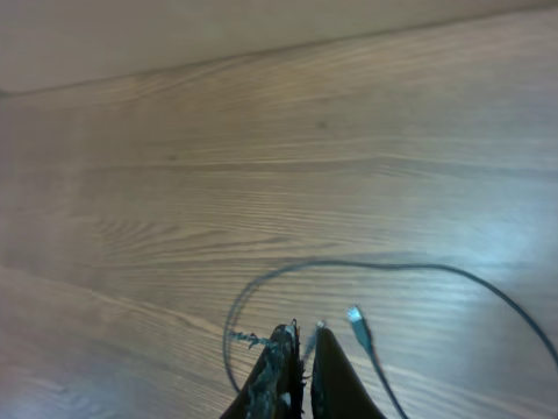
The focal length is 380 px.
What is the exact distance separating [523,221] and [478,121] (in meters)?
0.111

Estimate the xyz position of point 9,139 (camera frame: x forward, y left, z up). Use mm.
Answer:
(884, 594, 156)

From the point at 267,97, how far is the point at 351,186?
0.600 feet

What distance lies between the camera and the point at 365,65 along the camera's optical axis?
0.449 metres

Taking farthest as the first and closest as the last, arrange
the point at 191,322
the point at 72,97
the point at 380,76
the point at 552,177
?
the point at 72,97 > the point at 191,322 > the point at 380,76 > the point at 552,177

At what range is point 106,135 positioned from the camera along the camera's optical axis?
70.0cm

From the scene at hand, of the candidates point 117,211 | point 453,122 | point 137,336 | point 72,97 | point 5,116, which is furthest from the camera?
point 5,116

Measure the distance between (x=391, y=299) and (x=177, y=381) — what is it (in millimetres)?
321

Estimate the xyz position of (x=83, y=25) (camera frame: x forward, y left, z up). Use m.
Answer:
(0.557, 0.277, 0.262)

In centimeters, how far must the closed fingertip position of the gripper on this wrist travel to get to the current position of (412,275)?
31.8

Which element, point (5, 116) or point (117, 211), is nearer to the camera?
point (117, 211)

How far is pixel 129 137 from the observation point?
2.176ft

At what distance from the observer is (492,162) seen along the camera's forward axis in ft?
1.172

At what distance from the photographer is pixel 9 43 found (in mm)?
660

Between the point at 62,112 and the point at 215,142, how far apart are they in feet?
1.389

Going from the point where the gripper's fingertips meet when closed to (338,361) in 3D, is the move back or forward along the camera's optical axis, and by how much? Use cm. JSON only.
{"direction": "back", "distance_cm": 2.3}

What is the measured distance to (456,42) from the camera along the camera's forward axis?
15.52 inches

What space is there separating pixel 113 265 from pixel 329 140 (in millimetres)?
410

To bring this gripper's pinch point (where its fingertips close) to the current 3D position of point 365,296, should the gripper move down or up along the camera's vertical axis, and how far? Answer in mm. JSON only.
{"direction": "down", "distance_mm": 60}

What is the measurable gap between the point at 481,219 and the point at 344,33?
0.916 feet

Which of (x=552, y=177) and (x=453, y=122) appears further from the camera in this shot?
(x=453, y=122)

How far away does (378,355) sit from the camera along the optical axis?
0.389m

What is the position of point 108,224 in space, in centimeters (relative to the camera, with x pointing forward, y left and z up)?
(65.6, 28.3, -2.4)

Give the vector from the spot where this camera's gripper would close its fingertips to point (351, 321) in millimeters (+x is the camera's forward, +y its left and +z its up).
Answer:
(313, -72, -88)

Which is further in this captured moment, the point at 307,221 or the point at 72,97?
the point at 72,97

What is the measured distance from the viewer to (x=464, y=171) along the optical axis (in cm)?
37.0

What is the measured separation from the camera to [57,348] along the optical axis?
26.62 inches
